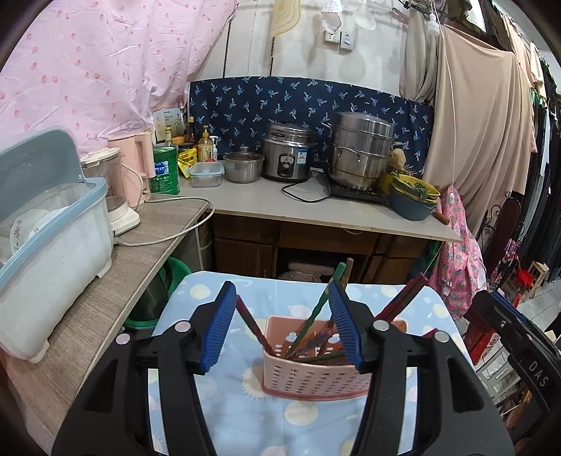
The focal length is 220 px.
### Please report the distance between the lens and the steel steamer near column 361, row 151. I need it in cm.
78.7 cm

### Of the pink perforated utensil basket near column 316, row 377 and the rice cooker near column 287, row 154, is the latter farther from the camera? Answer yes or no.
yes

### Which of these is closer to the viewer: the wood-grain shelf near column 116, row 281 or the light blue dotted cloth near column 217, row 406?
the light blue dotted cloth

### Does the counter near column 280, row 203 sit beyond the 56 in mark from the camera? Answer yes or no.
no

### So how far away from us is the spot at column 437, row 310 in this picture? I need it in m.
0.415 m

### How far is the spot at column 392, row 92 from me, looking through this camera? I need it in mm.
1015 mm

